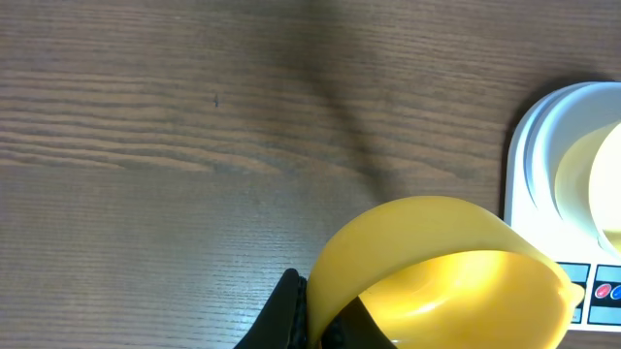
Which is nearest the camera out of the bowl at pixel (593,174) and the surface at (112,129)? bowl at pixel (593,174)
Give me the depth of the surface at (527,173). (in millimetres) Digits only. 265
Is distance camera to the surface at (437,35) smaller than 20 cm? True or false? False.
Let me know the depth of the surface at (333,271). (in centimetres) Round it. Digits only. 8
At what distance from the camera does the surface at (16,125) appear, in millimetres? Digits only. 263
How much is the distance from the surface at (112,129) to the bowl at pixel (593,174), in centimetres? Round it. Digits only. 37
